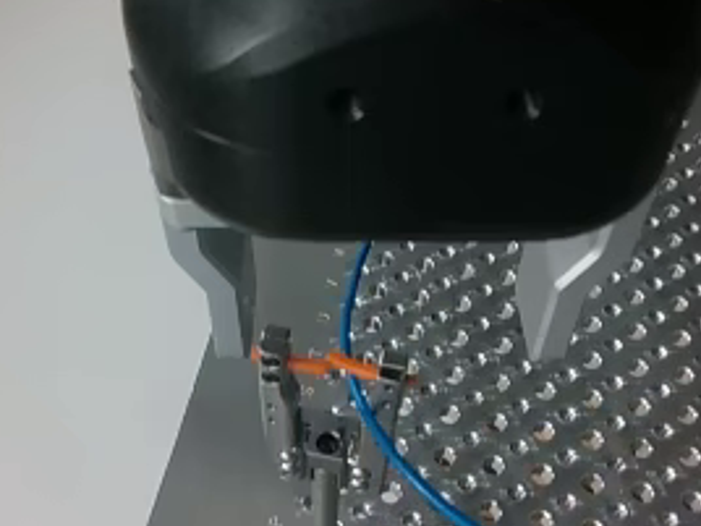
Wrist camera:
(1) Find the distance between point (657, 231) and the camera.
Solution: approx. 41.0 centimeters
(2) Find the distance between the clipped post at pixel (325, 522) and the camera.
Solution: approx. 23.3 centimeters
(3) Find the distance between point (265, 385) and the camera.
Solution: approx. 17.5 centimeters
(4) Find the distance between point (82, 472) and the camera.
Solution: approx. 32.4 centimeters
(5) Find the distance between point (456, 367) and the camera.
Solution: approx. 35.7 centimeters
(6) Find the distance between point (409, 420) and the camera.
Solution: approx. 33.9 centimeters
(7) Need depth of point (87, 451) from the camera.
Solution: approx. 32.9 centimeters
